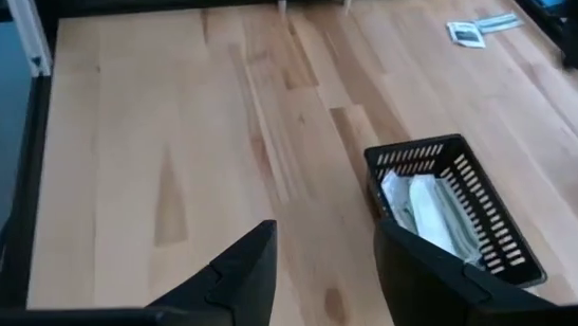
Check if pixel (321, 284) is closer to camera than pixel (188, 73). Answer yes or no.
Yes
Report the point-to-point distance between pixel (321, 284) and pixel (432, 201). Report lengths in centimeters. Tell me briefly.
Around 13.8 cm, point to point.
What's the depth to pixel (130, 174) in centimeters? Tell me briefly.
Roughly 35.4 cm.
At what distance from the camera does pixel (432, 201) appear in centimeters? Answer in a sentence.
The camera is 33.7 cm from pixel (432, 201).
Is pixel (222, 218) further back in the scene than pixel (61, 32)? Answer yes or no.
No
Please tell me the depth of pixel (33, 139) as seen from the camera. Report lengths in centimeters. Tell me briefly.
Roughly 36.7 cm from the viewpoint.
